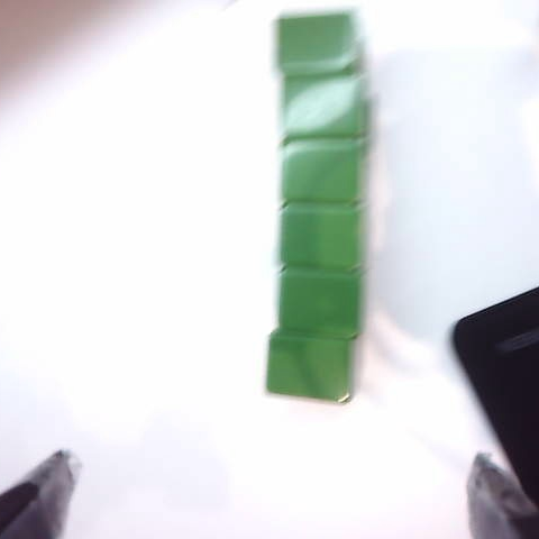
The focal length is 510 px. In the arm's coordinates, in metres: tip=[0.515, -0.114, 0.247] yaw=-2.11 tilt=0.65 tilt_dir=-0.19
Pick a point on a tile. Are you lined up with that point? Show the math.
Tile: at (308, 365)
Going straight down, the gripper lands at: (387, 373)
Offset right in the image: about -0.033 m
Offset up in the image: about 0.007 m
Image right, in the arm's axes = (cos(yaw), sin(yaw)) = (cos(-2.11), sin(-2.11)) = (-0.513, -0.858)
Image up, in the arm's axes = (-sin(yaw), cos(yaw)) = (0.858, -0.513)
Move = offset right * image right + offset up * image up = -0.033 * (-0.513, -0.858) + 0.007 * (0.858, -0.513) = (0.023, 0.025) m
Goal = tip + move = (0.515, -0.114) + (0.023, 0.025) = (0.538, -0.089) m
Length of the move = sqrt(0.023^2 + 0.025^2) = 0.034 m
Lined up (within 0.02 m)? 0.034 >= 0.02, so no
